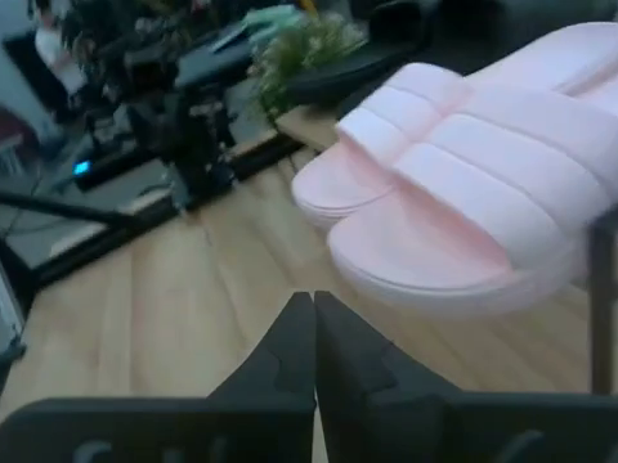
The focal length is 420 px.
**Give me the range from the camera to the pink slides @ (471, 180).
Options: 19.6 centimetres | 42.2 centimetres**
19.6 centimetres

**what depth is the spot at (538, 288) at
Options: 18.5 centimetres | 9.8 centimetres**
18.5 centimetres

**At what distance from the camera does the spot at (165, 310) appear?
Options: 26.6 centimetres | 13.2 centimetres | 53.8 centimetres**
53.8 centimetres

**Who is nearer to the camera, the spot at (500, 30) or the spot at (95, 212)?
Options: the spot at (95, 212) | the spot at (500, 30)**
the spot at (500, 30)

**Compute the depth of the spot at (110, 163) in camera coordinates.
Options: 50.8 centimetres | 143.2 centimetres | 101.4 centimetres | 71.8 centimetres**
101.4 centimetres

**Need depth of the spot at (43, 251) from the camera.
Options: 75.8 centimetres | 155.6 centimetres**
75.8 centimetres

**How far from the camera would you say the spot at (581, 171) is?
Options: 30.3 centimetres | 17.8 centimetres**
17.8 centimetres

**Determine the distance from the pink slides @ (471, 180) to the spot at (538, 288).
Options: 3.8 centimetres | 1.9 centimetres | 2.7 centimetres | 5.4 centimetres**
5.4 centimetres

